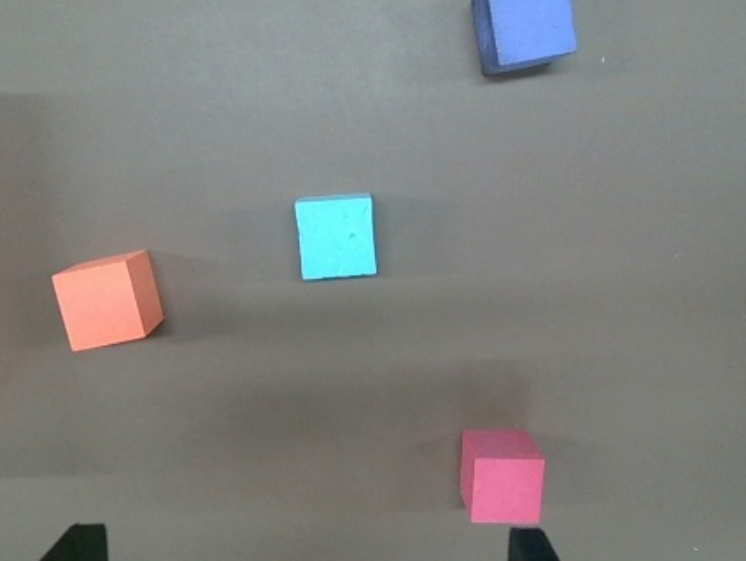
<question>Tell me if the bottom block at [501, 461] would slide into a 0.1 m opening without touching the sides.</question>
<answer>yes</answer>
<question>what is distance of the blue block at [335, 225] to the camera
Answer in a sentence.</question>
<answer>That's 0.516 m.</answer>
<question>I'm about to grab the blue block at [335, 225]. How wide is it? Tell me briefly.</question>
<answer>Something like 0.056 m.</answer>
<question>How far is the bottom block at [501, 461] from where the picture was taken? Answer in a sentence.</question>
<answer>I'd estimate 0.557 m.</answer>
